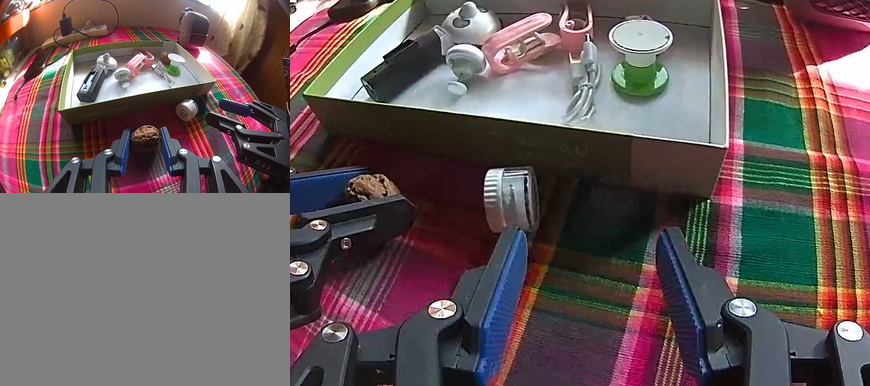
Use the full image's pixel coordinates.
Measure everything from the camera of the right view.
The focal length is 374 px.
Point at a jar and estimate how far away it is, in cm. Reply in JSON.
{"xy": [510, 200], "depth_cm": 13.9}
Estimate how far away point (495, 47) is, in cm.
21.5
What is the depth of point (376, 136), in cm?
19.2
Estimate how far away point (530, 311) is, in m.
0.13
